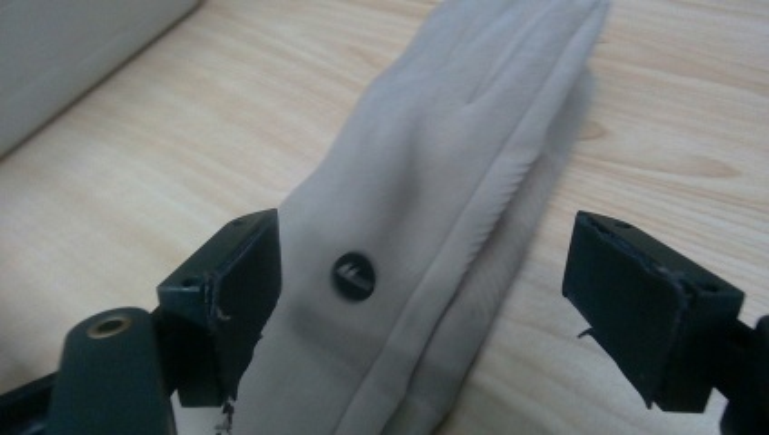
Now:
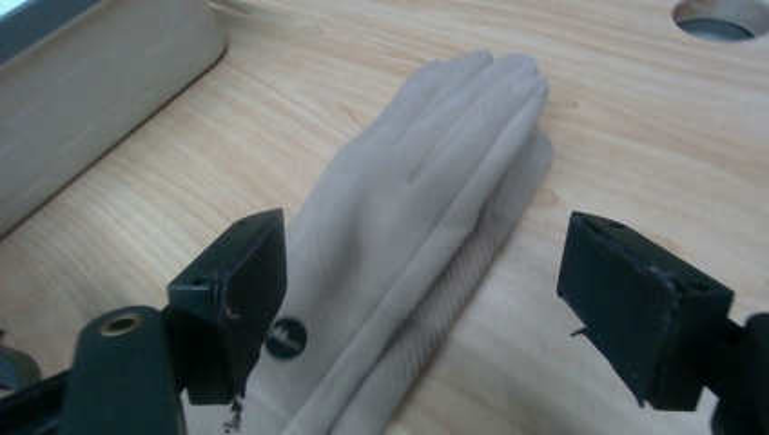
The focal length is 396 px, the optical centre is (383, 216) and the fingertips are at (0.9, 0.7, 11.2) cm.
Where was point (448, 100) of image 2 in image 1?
[493, 24]
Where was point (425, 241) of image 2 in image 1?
[490, 168]
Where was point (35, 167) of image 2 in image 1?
out of view
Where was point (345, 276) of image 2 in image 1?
[405, 210]
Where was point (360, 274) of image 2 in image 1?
[421, 207]
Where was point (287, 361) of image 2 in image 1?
[358, 303]
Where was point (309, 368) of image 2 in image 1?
[380, 313]
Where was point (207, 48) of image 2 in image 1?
out of view
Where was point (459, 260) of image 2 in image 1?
[522, 190]
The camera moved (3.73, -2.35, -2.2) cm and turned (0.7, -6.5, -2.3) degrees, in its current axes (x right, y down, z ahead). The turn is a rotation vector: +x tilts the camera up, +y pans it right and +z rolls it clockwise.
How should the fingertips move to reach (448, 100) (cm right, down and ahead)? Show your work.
In image 1: (493, 24)
Lens distortion: small
With the camera's turn undone = (493, 24) rotated by (-0.7, 6.5, 2.3) degrees = (550, 28)
Parallax in x = 550 - 448 = 102 px
Pixels from centre = 550 - 383 = 167 px
Depth = (focal length * move right - pixels from centre * move ahead) / parallax = (396 * 3.73 - 167 * (-2.2)) / 102 = (1477.08 - (-367.4)) / 102 = 1844.48 / 102 = 18.1 cm
Right of the camera = (x - centre x) * depth / focal length = (448 - 383) * 18.1 / 396 = 3.0 cm
Down from the camera = (y - centre y) * depth / focal length = (100 - 216) * 18.1 / 396 = -5.3 cm
From the fingertips = (right, down, depth) - fingertips = (3.0, -5.3, 18.1) - (0.9, 0.7, 11.2) = (2.1, -6.0, 6.9) cm
Between the fingers? no
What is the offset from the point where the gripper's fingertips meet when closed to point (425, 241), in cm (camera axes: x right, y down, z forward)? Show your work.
In image 1: (490, 168)
Lens distortion: small
With the camera's turn undone = (490, 168) rotated by (-0.7, 6.5, 2.3) degrees = (542, 177)
Parallax in x = 542 - 425 = 117 px
Pixels from centre = 542 - 383 = 159 px
Depth = (focal length * move right - pixels from centre * move ahead) / parallax = (396 * 3.73 - 159 * (-2.2)) / 117 = (1477.08 - (-349.8)) / 117 = 1826.88 / 117 = 15.6 cm
Right of the camera = (x - centre x) * depth / focal length = (425 - 383) * 15.6 / 396 = 1.7 cm
Down from the camera = (y - centre y) * depth / focal length = (241 - 216) * 15.6 / 396 = 1.0 cm
From the fingertips = (right, down, depth) - fingertips = (1.7, 1.0, 15.6) - (0.9, 0.7, 11.2) = (0.8, 0.3, 4.4) cm
Between the fingers? no
